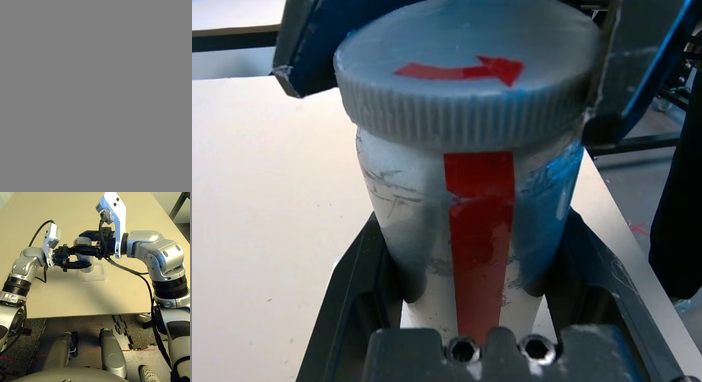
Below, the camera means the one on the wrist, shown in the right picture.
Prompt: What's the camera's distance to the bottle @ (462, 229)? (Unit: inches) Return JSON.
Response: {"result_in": 2.8}

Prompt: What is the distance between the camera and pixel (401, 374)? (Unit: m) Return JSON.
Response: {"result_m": 0.057}

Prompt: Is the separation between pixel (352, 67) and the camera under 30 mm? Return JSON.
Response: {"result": false}

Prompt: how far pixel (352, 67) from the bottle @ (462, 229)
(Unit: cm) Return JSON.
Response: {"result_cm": 3.8}

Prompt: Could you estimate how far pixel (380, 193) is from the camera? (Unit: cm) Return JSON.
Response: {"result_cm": 7.4}

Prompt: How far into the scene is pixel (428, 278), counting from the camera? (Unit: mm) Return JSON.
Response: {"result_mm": 85}

